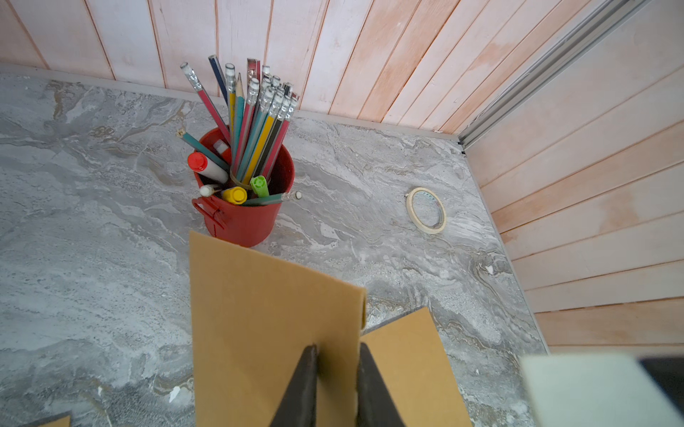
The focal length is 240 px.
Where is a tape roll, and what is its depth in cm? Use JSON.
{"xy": [428, 228], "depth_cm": 44.9}
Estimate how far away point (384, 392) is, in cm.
6.9
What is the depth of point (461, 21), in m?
0.40
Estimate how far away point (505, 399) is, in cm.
38.5
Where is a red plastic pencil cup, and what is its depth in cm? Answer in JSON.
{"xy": [238, 224], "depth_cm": 24.7}
